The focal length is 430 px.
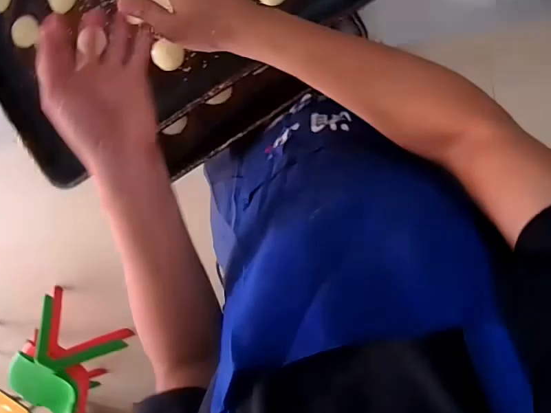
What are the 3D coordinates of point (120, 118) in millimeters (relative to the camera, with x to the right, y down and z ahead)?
(-127, -68, 325)

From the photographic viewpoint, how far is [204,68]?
565mm

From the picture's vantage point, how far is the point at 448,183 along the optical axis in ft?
1.184

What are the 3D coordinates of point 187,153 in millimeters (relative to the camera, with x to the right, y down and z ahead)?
(-140, -82, 664)

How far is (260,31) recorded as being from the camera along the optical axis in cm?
38.0

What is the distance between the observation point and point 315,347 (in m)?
0.246

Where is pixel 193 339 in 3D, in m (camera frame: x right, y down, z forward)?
(-0.079, 0.133, 0.398)

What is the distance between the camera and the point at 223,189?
1.969 ft

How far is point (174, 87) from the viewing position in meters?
0.571

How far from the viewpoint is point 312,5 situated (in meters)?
0.530

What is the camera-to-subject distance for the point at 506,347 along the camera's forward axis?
0.655 feet

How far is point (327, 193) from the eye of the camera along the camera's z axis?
37.9 centimetres
